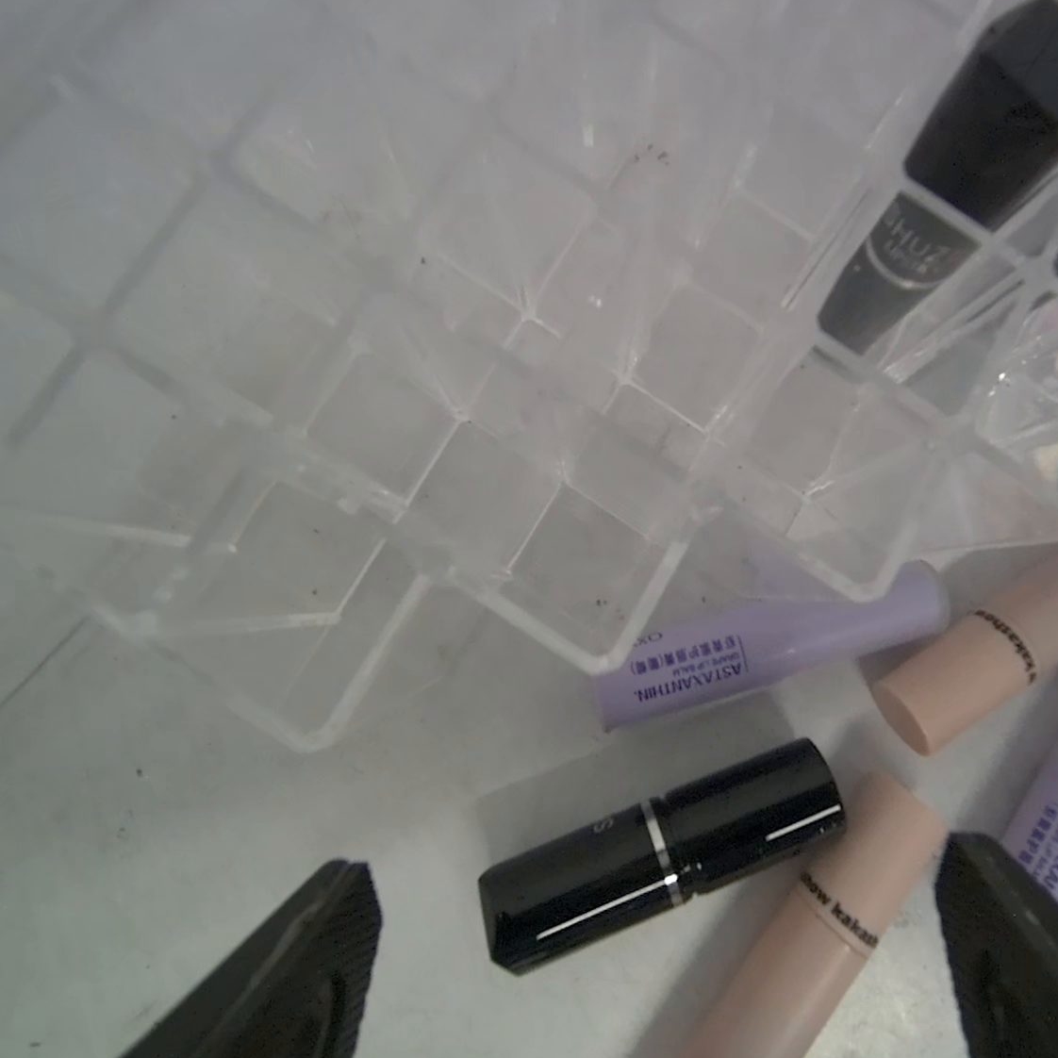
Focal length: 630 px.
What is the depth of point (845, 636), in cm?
14.1
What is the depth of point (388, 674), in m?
0.141
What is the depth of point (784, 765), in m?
0.137
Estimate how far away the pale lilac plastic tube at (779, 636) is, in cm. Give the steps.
Physical size ≈ 8.3 cm
Edges: (594, 695), (943, 586)
Apparent size = sqrt((943 - 594)^2 + (695 - 586)^2) = 366 px
Distance = focal length * physical size / apparent size = 630 * 8.3 / 366 = 14.3 cm
